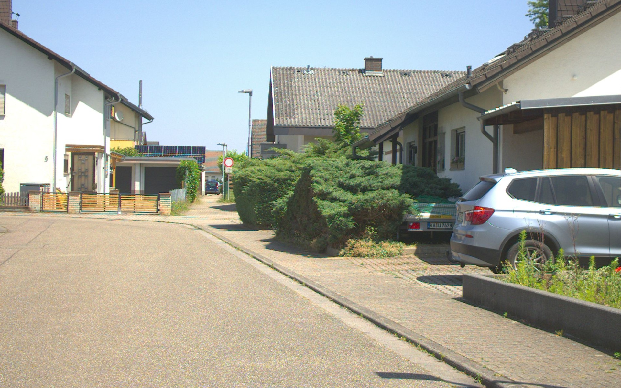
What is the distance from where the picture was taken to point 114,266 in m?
18.9

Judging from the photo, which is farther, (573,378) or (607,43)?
(607,43)

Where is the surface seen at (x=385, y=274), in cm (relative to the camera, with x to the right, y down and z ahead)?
(125, 137, 1808)

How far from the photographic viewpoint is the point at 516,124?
2206cm

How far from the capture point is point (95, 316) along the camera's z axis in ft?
40.4

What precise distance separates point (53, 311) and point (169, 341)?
8.98 ft

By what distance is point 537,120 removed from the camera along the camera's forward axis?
20.6 metres

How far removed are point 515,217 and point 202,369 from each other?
792 centimetres

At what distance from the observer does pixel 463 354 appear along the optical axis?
10.2 m

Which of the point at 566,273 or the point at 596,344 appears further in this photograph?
the point at 566,273

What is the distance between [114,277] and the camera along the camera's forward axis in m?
16.9

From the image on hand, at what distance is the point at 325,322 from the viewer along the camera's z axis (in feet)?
40.5

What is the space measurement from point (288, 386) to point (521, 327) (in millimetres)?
4245

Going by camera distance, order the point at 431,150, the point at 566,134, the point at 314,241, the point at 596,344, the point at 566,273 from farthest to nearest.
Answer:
1. the point at 431,150
2. the point at 314,241
3. the point at 566,134
4. the point at 566,273
5. the point at 596,344

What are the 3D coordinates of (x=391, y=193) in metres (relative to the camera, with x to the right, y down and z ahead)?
(1.64, 0.06, 22.00)

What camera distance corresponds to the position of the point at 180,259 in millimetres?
21263

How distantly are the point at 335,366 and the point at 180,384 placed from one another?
5.36 ft

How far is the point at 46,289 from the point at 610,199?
799 cm

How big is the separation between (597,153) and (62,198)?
30600mm

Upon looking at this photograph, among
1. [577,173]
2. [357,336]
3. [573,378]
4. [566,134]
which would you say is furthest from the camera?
[566,134]

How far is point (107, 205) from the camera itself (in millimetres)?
45606

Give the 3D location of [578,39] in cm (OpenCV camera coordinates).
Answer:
(528, -292, 2170)

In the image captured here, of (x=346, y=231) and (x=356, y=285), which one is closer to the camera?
(x=356, y=285)
